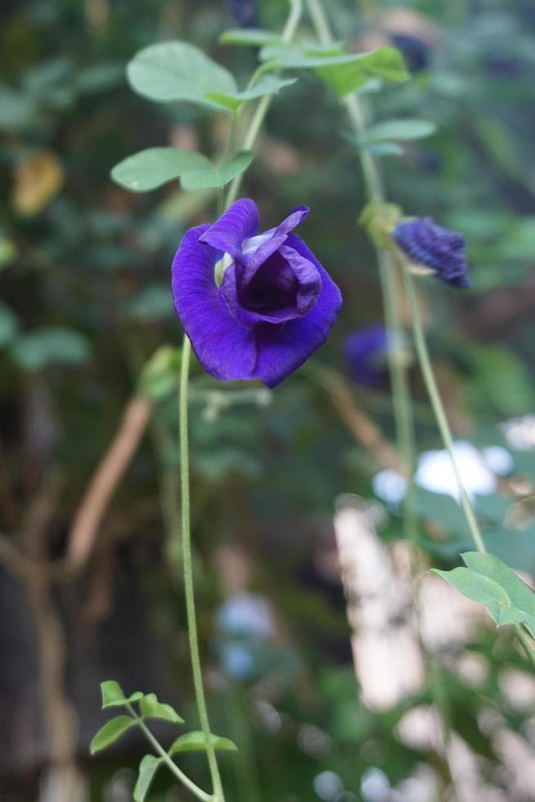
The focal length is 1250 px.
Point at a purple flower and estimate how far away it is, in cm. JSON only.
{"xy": [252, 296], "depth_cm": 30.7}
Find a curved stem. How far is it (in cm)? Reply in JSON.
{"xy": [438, 406], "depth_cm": 37.5}
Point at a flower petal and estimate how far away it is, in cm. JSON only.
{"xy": [209, 312], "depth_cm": 30.3}
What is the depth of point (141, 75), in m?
0.371
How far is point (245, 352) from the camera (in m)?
0.302
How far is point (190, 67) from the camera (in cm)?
37.7
